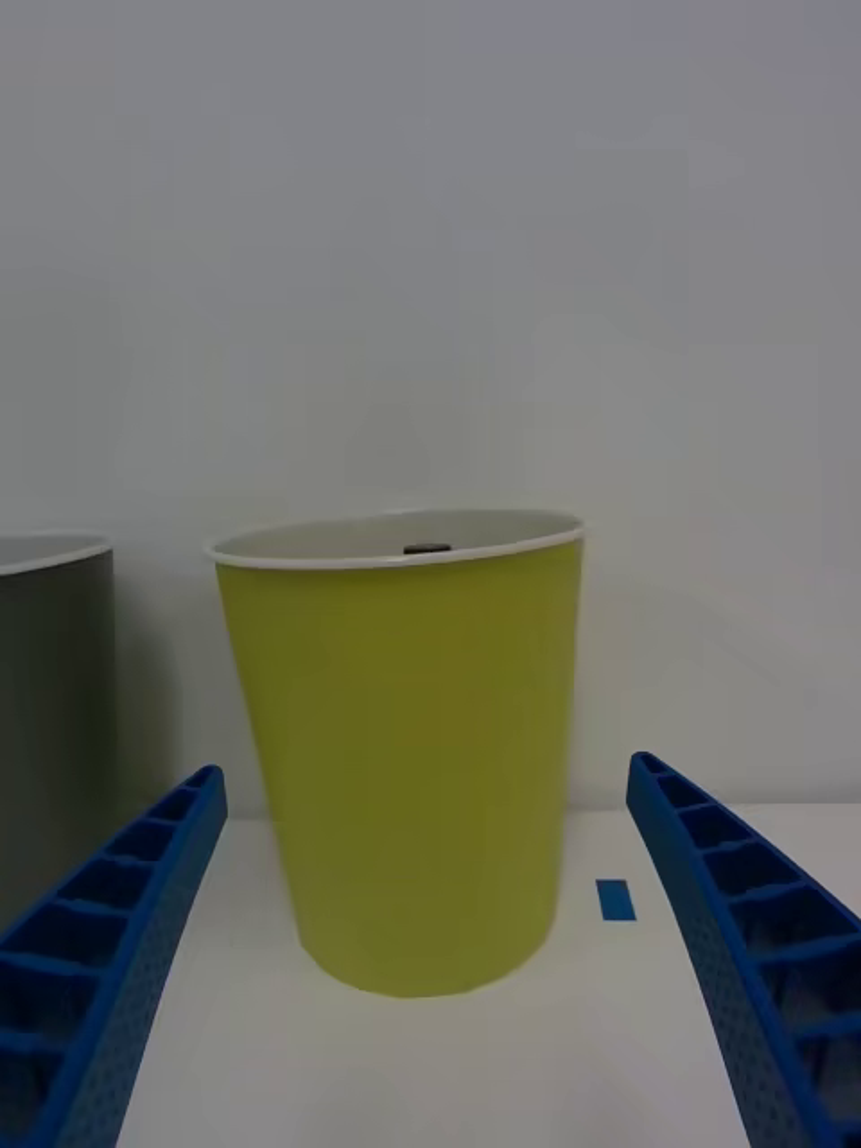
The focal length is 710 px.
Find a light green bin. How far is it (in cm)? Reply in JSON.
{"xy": [417, 754], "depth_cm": 32.6}
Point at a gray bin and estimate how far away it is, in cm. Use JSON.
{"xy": [47, 720], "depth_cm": 37.5}
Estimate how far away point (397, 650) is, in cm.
30.8
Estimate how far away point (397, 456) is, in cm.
47.7
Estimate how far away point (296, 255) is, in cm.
44.8
